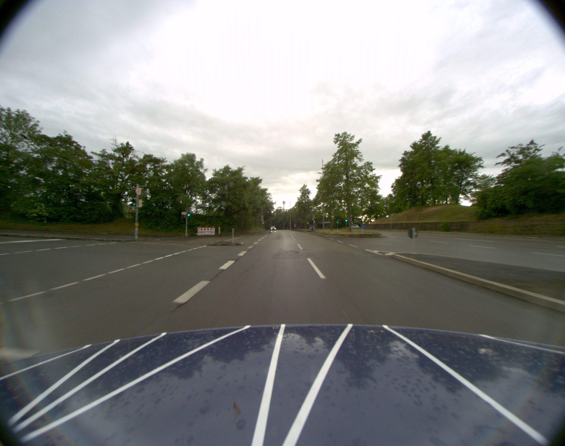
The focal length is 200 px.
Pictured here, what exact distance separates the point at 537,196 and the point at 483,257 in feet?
56.4

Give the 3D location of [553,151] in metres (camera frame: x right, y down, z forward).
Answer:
(25.48, -6.97, 18.71)

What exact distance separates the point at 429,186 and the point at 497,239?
25308 mm

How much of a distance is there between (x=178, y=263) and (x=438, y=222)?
31.6 m

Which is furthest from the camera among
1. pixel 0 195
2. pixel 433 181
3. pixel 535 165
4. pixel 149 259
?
pixel 433 181

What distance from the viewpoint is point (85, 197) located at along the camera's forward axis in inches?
891

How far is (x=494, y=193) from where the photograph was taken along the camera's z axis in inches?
809

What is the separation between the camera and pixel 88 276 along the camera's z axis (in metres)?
5.84

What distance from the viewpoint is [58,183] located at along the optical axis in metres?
20.3

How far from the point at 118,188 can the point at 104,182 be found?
1.20 m

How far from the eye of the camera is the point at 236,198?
96.9 feet

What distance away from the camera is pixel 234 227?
29.4m

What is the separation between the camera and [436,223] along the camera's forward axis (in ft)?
89.3

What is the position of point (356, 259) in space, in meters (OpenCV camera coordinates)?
(2.98, 1.41, 8.12)

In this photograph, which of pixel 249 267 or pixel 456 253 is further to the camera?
pixel 456 253

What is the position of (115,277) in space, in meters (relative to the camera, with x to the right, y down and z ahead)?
(-4.96, 1.55, 5.86)

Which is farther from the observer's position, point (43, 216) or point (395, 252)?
point (43, 216)

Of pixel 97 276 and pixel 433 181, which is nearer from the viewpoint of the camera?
pixel 97 276

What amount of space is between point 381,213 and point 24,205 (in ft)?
256

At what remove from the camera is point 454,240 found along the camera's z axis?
46.6ft

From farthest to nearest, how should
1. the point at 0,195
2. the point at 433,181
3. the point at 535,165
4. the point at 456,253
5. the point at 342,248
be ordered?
the point at 433,181, the point at 0,195, the point at 535,165, the point at 342,248, the point at 456,253

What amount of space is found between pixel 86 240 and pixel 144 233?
11066 mm

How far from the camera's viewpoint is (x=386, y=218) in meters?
43.4
